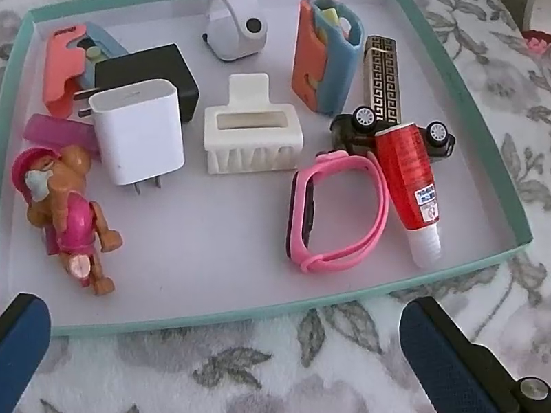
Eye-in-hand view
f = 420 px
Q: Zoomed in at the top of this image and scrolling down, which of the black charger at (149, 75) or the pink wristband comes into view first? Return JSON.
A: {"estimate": "the black charger"}
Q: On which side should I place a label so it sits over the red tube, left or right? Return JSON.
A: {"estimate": "right"}
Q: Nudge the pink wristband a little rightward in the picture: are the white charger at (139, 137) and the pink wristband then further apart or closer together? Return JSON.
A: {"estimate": "further apart"}
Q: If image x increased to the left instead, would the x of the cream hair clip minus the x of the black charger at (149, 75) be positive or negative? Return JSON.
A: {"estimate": "negative"}
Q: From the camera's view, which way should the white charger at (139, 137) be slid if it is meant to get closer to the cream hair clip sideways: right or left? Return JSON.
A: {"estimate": "right"}
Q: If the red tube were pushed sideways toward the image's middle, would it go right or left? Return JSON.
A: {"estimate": "left"}
